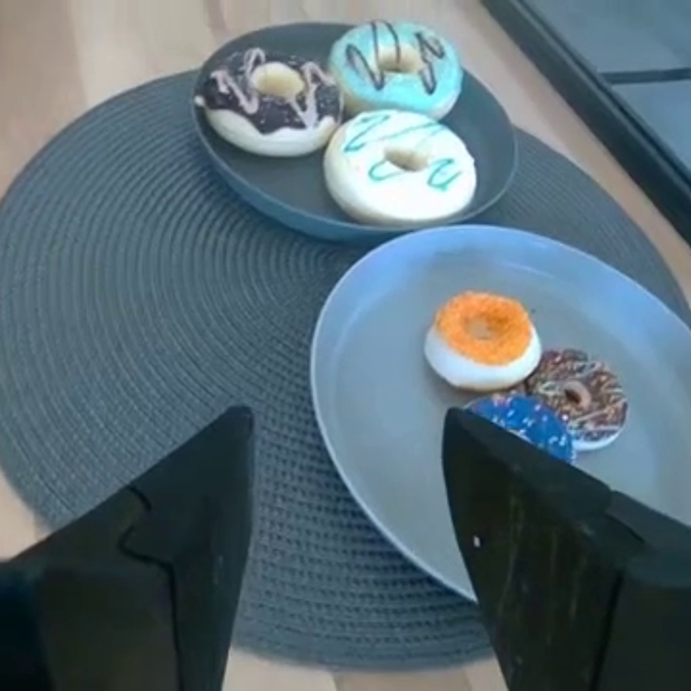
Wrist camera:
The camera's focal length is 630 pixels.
Input: Where, left or right, would the light grey plate at <680, 459> be in a left-right mirrored copy of the picture?
Output: left
Input: If the camera panned left, would the light grey plate at <680, 459>'s distance from the centre of the view grow?
Output: yes
